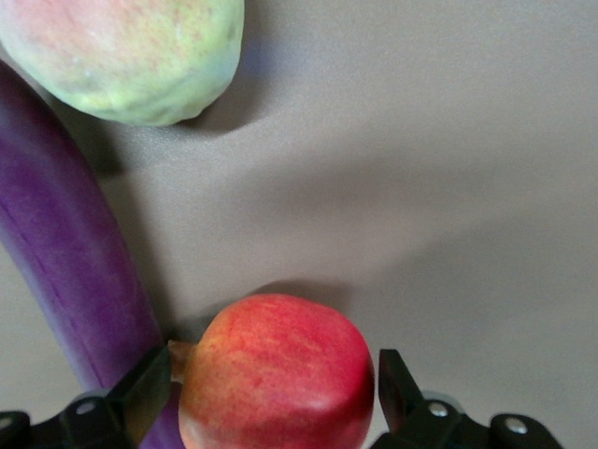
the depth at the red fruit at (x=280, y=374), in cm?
Roughly 12.0 cm.
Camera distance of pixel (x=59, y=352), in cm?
Roughly 18.4 cm.
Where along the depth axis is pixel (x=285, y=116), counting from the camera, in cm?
Roughly 16.0 cm.
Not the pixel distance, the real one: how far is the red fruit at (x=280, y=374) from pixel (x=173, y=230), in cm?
Roughly 8.8 cm.
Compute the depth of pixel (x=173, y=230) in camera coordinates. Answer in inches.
Roughly 6.7 in.
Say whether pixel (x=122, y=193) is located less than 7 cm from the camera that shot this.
No.
